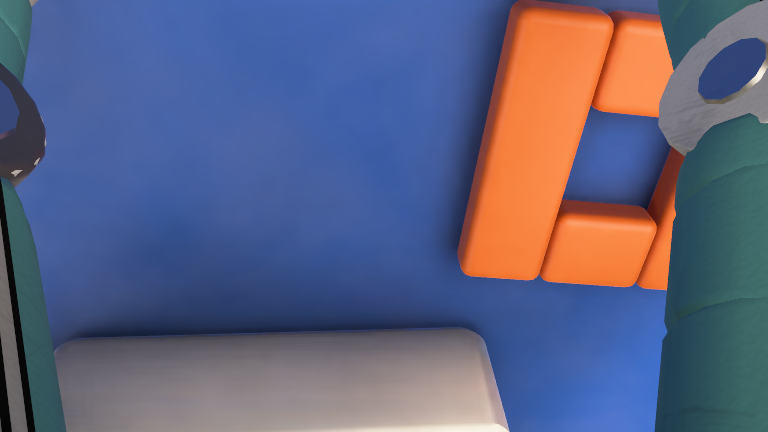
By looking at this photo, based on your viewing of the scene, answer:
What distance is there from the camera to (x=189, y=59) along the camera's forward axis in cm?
14.9

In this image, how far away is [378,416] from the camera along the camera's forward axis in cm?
16.2

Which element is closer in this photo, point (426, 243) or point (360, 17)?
point (360, 17)

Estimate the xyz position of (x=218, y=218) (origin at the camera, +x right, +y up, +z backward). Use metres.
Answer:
(-0.045, -0.001, -0.171)

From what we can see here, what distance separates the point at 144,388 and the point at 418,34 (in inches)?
4.58

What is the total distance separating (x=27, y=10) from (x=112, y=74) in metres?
0.074

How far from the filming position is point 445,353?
0.182 m

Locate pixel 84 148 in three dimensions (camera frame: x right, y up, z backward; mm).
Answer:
(-75, 17, -159)

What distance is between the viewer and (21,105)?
0.064 m

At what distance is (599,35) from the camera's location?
13.8 centimetres

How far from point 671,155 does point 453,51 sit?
64 millimetres

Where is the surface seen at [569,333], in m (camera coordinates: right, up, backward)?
(0.058, -0.037, -0.199)

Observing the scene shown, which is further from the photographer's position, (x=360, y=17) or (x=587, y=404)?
(x=587, y=404)

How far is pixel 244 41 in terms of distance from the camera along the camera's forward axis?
0.147 m

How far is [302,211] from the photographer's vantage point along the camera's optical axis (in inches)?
6.75

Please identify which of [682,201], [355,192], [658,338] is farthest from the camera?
[658,338]

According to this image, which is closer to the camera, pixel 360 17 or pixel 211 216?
pixel 360 17

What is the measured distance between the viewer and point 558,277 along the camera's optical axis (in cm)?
17.2

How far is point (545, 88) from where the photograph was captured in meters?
0.144

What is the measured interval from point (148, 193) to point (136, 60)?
0.117 ft

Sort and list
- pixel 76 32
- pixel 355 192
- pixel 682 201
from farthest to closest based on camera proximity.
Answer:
1. pixel 355 192
2. pixel 76 32
3. pixel 682 201

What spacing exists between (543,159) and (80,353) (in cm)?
13.9
